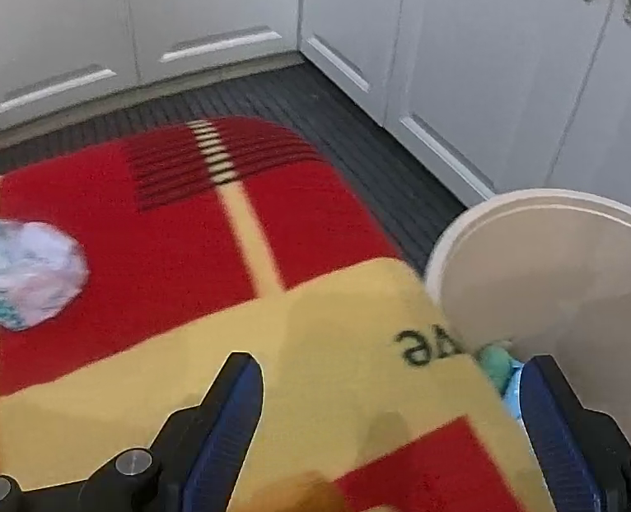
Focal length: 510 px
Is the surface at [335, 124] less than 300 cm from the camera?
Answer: Yes
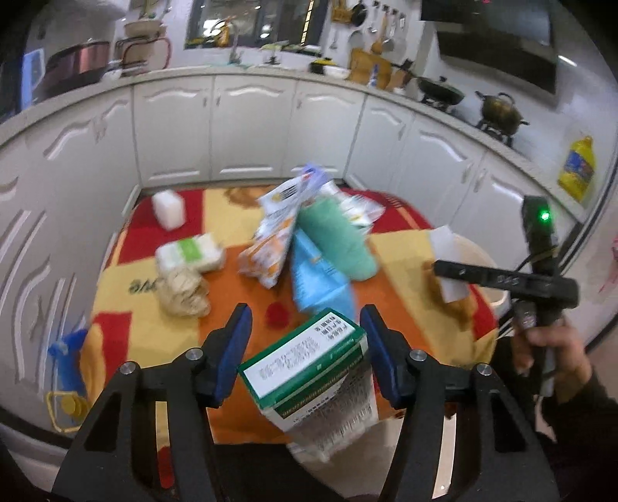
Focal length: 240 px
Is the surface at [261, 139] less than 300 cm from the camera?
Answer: Yes
